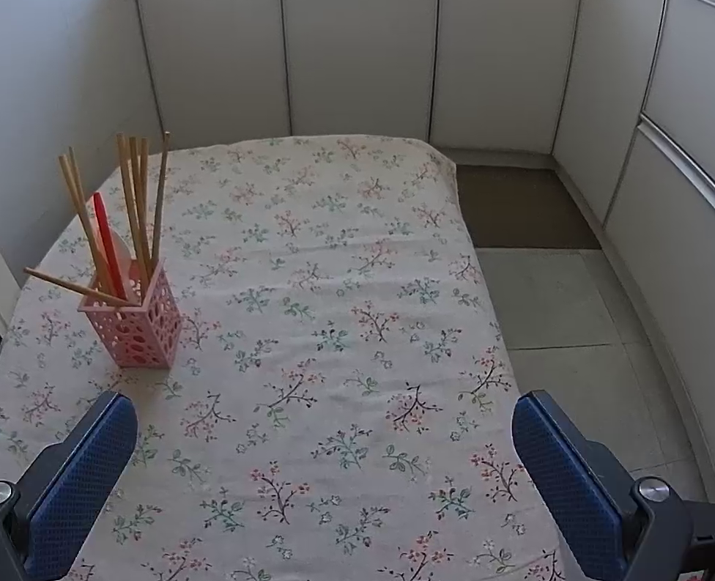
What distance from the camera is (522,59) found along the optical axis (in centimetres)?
107.9

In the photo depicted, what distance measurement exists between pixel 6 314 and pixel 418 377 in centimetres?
53.3

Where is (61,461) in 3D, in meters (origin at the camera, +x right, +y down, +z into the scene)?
(-0.061, 0.037, 0.075)

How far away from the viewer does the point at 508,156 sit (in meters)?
1.32

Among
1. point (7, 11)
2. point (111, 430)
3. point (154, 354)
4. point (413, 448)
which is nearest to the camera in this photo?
point (111, 430)

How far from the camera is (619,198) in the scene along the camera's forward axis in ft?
3.08

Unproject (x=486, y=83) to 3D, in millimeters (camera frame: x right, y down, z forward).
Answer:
(372, -576, 1139)

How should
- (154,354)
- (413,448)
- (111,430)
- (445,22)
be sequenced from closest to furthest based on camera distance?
(111,430) < (413,448) < (154,354) < (445,22)

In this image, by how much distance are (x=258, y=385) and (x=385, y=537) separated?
200 millimetres

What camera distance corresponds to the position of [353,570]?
1.064 feet

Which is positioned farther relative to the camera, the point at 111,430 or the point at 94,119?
the point at 94,119

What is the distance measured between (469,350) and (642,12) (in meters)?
0.85

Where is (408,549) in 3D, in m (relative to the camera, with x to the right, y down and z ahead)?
(0.046, 0.221, 0.337)

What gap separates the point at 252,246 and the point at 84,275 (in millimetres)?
249

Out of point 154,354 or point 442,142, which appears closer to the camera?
point 154,354

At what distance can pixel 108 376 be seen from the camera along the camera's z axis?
441mm

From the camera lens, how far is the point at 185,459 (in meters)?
0.39

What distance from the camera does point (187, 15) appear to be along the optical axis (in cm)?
97.6

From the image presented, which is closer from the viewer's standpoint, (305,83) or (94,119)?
(94,119)

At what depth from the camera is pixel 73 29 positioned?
2.280 feet

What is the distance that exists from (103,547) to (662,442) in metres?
0.93

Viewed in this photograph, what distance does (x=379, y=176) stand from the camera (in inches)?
28.43

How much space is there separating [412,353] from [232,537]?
264 mm
